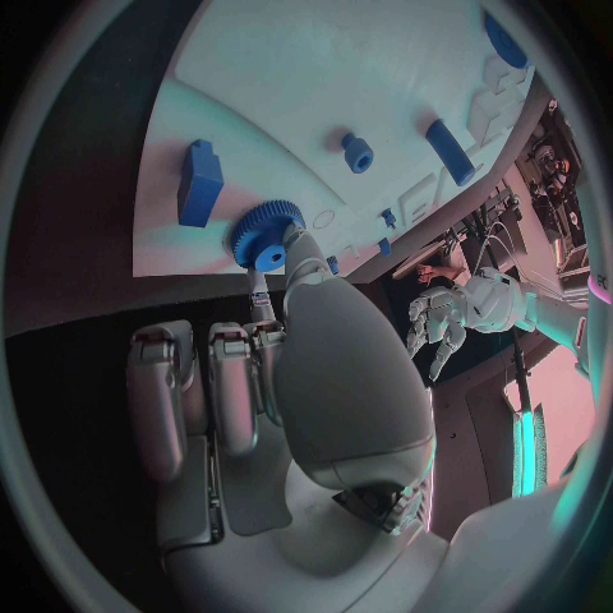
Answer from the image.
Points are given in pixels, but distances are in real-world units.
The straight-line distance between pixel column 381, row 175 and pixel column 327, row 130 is 6.5 cm.
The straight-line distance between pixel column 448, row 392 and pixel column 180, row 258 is 306.1 cm.
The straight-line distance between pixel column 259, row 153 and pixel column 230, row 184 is 2.1 cm.
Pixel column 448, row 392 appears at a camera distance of 187.4 cm.
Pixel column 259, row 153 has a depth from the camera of 7.2 cm.
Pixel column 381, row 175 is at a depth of 10.8 cm.
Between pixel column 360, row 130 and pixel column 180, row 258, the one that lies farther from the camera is pixel column 180, row 258.
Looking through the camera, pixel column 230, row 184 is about 8.0 cm away.
